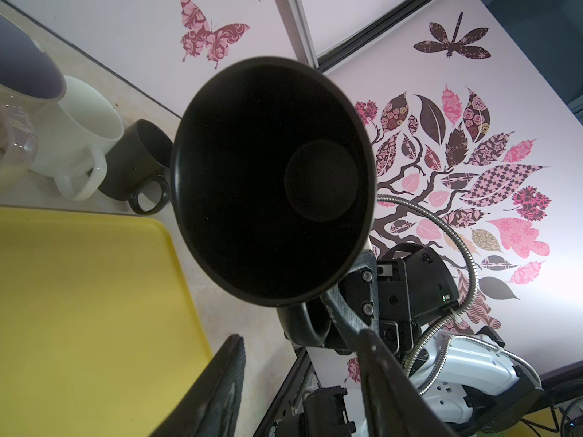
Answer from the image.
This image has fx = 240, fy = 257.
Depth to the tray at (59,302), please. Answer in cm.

26.6

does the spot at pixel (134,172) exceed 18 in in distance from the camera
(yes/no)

no

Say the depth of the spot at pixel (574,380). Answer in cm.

56.4

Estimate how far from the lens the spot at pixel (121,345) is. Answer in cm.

30.1

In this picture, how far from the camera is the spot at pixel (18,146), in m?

0.205

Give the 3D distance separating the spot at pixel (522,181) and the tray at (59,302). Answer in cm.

96.2

